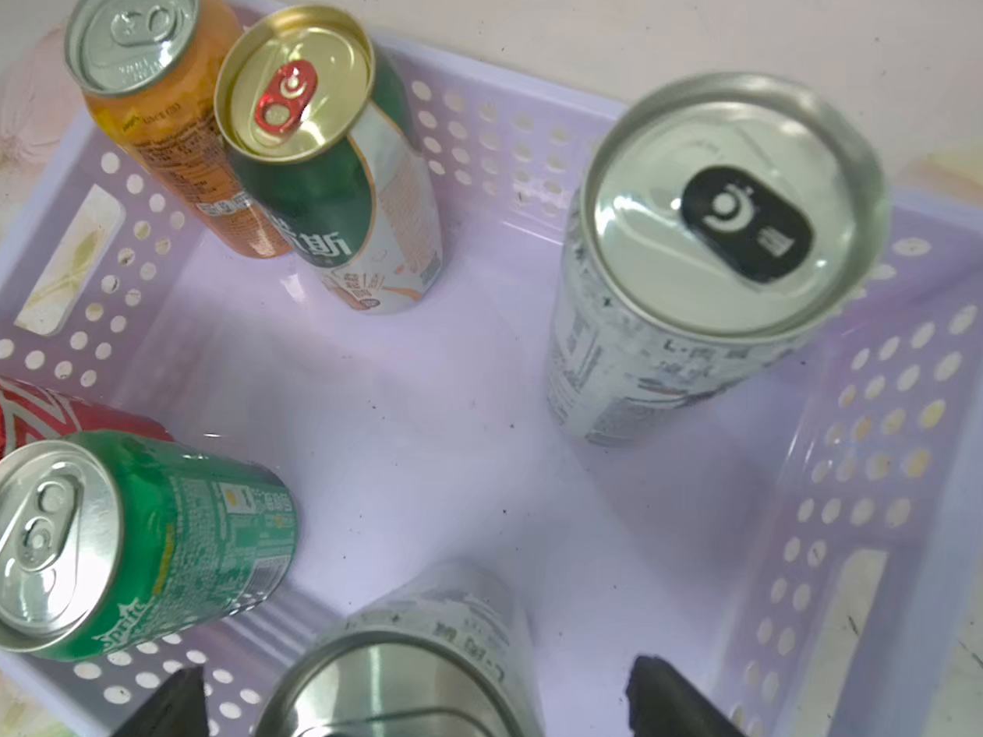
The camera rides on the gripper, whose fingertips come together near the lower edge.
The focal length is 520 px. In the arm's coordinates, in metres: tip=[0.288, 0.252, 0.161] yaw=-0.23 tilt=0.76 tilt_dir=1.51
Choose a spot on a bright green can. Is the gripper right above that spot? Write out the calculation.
Bright green can: at (128, 537)
Spot straight below the gripper: (418, 691)
Gap right in the picture ≈ -0.088 m
Gap up in the picture ≈ 0.027 m
Picture right, in the arm's axes = (cos(yaw), sin(yaw)) = (cos(-0.23), sin(-0.23)) = (0.974, -0.228)
Picture up, in the arm's axes = (-sin(yaw), cos(yaw)) = (0.228, 0.974)
Move = gap right × picture right + gap up × picture up = -0.088 × (0.974, -0.228) + 0.027 × (0.228, 0.974) = (-0.080, 0.046) m
Goal = tip + move = (0.288, 0.252) + (-0.080, 0.046) = (0.208, 0.298) m
Length of the move = √((-0.080)² + 0.046²) = 0.092 m
Lined up (within 0.02 m)? 0.092 ≥ 0.02, so no
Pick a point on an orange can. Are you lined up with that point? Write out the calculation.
Orange can: at (153, 31)
Spot straight below the gripper: (418, 691)
Gap right in the picture ≈ -0.099 m
Gap up in the picture ≈ 0.188 m
Picture right, in the arm's axes = (cos(yaw), sin(yaw)) = (cos(-0.23), sin(-0.23)) = (0.974, -0.228)
Picture up, in the arm's axes = (-sin(yaw), cos(yaw)) = (0.228, 0.974)
Move = gap right × picture right + gap up × picture up = -0.099 × (0.974, -0.228) + 0.188 × (0.228, 0.974) = (-0.054, 0.206) m
Goal = tip + move = (0.288, 0.252) + (-0.054, 0.206) = (0.234, 0.458) m
Length of the move = √((-0.054)² + 0.206²) = 0.213 m
Lined up (within 0.02 m)? 0.213 ≥ 0.02, so no
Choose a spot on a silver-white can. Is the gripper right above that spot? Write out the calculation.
Silver-white can: at (730, 203)
Spot straight below the gripper: (418, 691)
Gap right in the picture ≈ 0.062 m
Gap up in the picture ≈ 0.084 m
Picture right, in the arm's axes = (cos(yaw), sin(yaw)) = (cos(-0.23), sin(-0.23)) = (0.974, -0.228)
Picture up, in the arm's axes = (-sin(yaw), cos(yaw)) = (0.228, 0.974)
Move = gap right × picture right + gap up × picture up = 0.062 × (0.974, -0.228) + 0.084 × (0.228, 0.974) = (0.080, 0.068) m
Goal = tip + move = (0.288, 0.252) + (0.080, 0.068) = (0.368, 0.320) m
Length of the move = √(0.080² + 0.068²) = 0.105 m
Lined up (within 0.02 m)? 0.105 ≥ 0.02, so no
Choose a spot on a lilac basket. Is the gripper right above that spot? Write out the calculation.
Lilac basket: at (679, 548)
Spot straight below the gripper: (418, 691)
Gap right in the picture ≈ 0.089 m
Gap up in the picture ≈ 0.026 m
Picture right, in the arm's axes = (cos(yaw), sin(yaw)) = (cos(-0.23), sin(-0.23)) = (0.974, -0.228)
Picture up, in the arm's axes = (-sin(yaw), cos(yaw)) = (0.228, 0.974)
Move = gap right × picture right + gap up × picture up = 0.089 × (0.974, -0.228) + 0.026 × (0.228, 0.974) = (0.093, 0.005) m
Goal = tip + move = (0.288, 0.252) + (0.093, 0.005) = (0.381, 0.257) m
Length of the move = √(0.093² + 0.005²) = 0.093 m
Lined up (within 0.02 m)? 0.093 ≥ 0.02, so no
